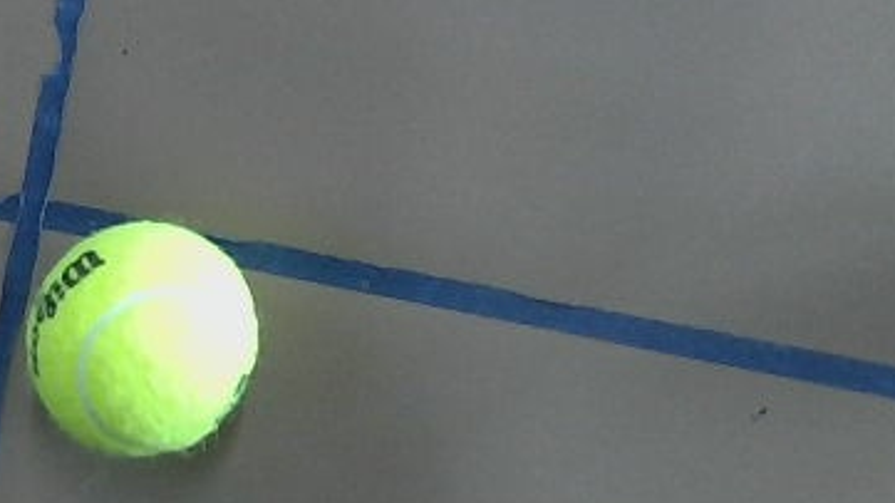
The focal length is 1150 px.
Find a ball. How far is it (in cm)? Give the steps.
Location: (145, 313)
Edges: (142, 221), (142, 454)
Apparent span = 454 - 221 = 233 px
Physical span ≈ 6.6 cm
Depth = focal length · physical span / apparent span = 1150 · 6.6 / 233 = 32.6 cm
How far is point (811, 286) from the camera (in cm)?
35.9
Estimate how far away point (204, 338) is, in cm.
32.0
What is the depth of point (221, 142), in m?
0.377
